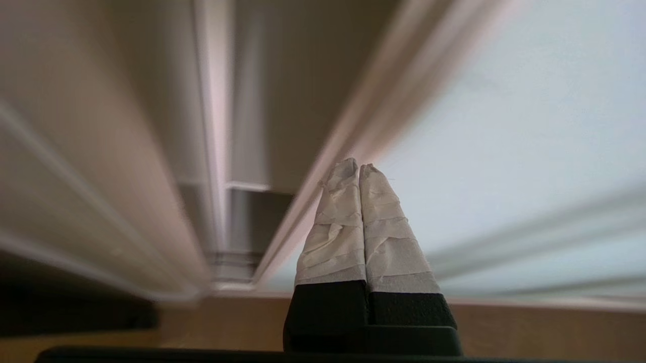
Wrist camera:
### what depth is pixel (217, 329) at
Reply in plain English.
Roughly 892 mm from the viewpoint.

### pixel (603, 330) further from lens than pixel (201, 316)
yes

### Is pixel (573, 348) less than 740 mm from the camera?
no

### which is nearer, pixel (223, 313) or pixel (599, 338)
Reply in plain English.
Closer: pixel (223, 313)

### Checking: how far is pixel (567, 328) from my camera right now? Reply in plain English.
1177 mm, roughly.

### How far apart, point to point, are pixel (603, 330) and pixel (223, 313)? Reply in plain English.
Best guess: 1372 mm.

### What's the length of the vector from pixel (567, 328) to pixel (201, 316)? Reply in plain English.
It's about 1257 mm.

